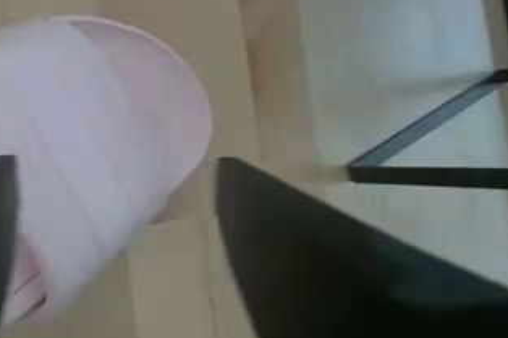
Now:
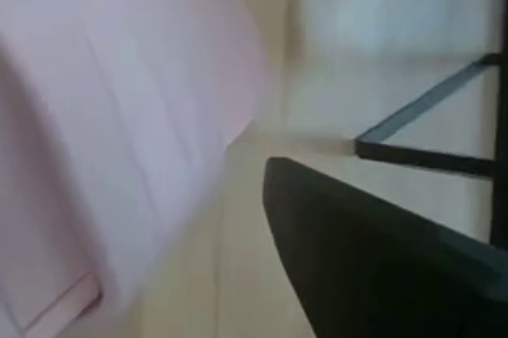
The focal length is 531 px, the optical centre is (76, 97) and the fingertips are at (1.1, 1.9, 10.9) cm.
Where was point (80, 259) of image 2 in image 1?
[29, 264]
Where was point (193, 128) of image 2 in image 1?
[129, 160]
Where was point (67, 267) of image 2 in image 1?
[20, 269]
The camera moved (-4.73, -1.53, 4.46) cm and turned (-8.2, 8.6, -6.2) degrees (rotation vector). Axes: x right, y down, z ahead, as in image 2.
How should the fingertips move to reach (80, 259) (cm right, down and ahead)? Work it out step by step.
Match in image 1: (29, 264)
Lens distortion: small
Corrected for the turn = (29, 264) rotated by (8.2, -8.6, 6.2) degrees = (-64, 177)
Disparity in x = -64 - 80 = -144 px
Pixels from centre = -64 - 76 = -140 px
Depth = (focal length * move right - pixels from centre * move ahead) / disparity = (531 * (-4.73) - (-140) * 4.46) / (-144) = (-2511.63 - (-624.4)) / (-144) = -1887.23 / (-144) = 13.1 cm
Right of the camera = (x - centre x) * depth / focal length = (80 - 76) * 13.1 / 531 = 0.1 cm
Down from the camera = (y - centre y) * depth / focal length = (259 - 97) * 13.1 / 531 = 4.0 cm
From the fingertips = (right, down, depth) - fingertips = (0.1, 4.0, 13.1) - (1.1, 1.9, 10.9) = (-1.0, 2.1, 2.2) cm
Between the fingers? no
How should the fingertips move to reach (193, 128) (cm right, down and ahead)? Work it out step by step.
Match in image 1: (129, 160)
Lens distortion: small
Corrected for the turn = (129, 160) rotated by (8.2, -8.6, 6.2) degrees = (46, 85)
Disparity in x = 46 - 193 = -147 px
Pixels from centre = 46 - 76 = -30 px
Depth = (focal length * move right - pixels from centre * move ahead) / disparity = (531 * (-4.73) - (-30) * 4.46) / (-147) = (-2511.63 - (-133.8)) / (-147) = -2377.83 / (-147) = 16.2 cm
Right of the camera = (x - centre x) * depth / focal length = (193 - 76) * 16.2 / 531 = 3.6 cm
Down from the camera = (y - centre y) * depth / focal length = (128 - 97) * 16.2 / 531 = 0.9 cm
From the fingertips = (right, down, depth) - fingertips = (3.6, 0.9, 16.2) - (1.1, 1.9, 10.9) = (2.5, -1.0, 5.3) cm
Between the fingers? no
